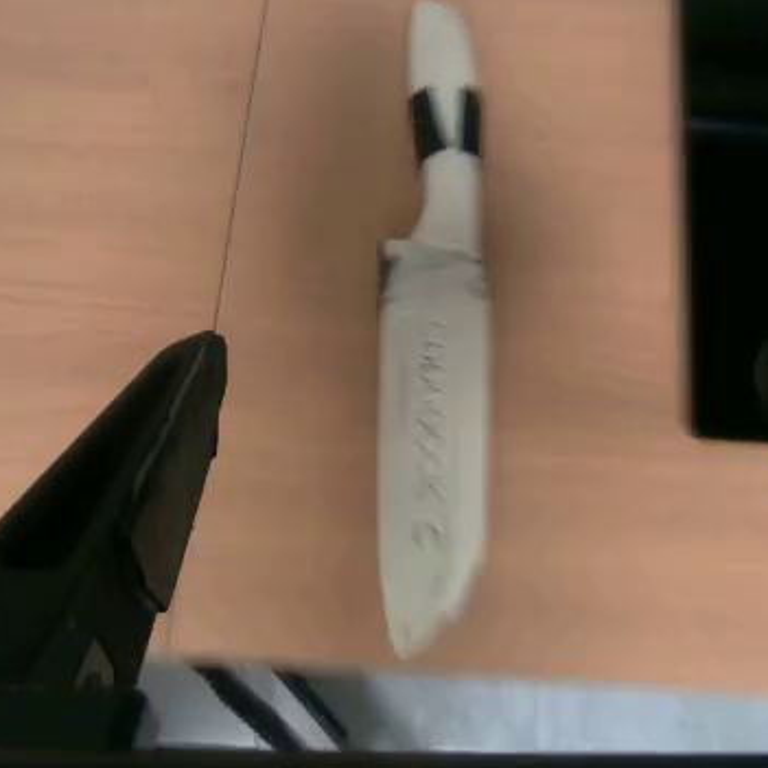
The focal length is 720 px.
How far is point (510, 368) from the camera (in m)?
0.306
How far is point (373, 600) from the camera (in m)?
0.277
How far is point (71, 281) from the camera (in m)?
0.311
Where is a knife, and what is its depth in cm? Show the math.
Position in the image: (434, 419)
Edge pixels: (379, 329), (489, 329)
Span in pixels = 489 − 379 = 110 px
Physical span ≈ 4.6 cm
Depth = focal length × physical span ÷ span in pixels = 720 × 4.6 ÷ 110 = 30.1 cm
